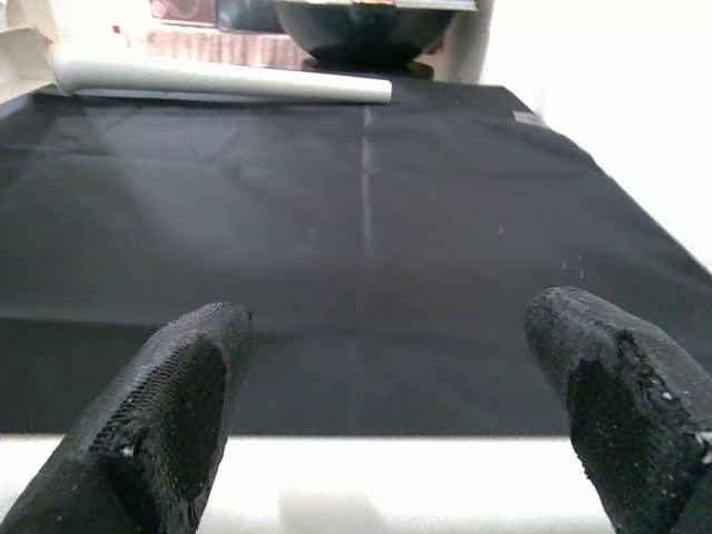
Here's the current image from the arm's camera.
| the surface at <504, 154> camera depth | 47.9 cm. |
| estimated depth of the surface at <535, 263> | 28.9 cm. |
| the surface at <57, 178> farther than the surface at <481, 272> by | 8.1 cm. |
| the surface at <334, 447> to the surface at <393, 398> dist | 3.2 cm. |
